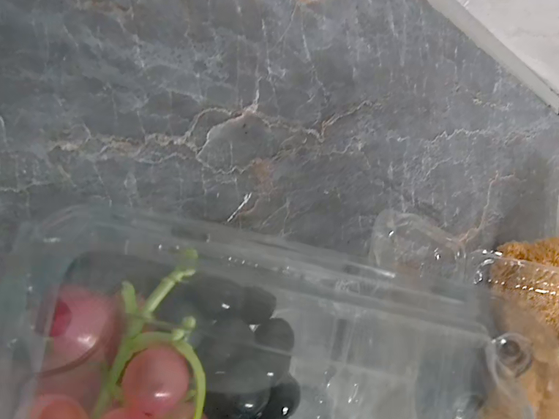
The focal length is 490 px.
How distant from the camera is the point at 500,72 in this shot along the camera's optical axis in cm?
42.6

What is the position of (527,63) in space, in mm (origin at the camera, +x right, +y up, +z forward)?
(267, 146, 497)

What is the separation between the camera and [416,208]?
344 millimetres

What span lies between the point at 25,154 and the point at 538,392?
42.8 centimetres

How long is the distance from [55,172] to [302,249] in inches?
4.90

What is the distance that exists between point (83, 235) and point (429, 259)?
9.72 inches

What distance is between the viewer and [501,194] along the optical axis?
1.444ft

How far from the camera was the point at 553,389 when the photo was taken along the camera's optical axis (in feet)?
1.33

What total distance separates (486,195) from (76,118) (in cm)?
34.3

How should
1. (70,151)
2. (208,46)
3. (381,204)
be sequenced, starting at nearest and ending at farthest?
(70,151) < (208,46) < (381,204)

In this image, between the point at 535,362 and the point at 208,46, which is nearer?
the point at 208,46

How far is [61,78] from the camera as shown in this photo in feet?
0.62

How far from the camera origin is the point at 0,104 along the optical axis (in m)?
0.18

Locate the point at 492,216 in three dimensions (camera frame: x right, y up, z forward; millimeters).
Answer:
(200, -6, 430)

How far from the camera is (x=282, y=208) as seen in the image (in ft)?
0.85

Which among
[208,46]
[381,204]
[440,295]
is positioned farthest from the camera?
[440,295]

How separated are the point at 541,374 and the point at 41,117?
16.68 inches

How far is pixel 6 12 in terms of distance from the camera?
7.05 inches

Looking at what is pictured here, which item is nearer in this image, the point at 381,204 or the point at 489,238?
the point at 381,204

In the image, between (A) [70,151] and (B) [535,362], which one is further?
(B) [535,362]

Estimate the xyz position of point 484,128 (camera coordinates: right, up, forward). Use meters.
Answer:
(0.180, 0.067, 0.410)

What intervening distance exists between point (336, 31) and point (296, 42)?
0.03m

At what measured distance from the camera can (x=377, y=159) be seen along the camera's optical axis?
31.0 centimetres
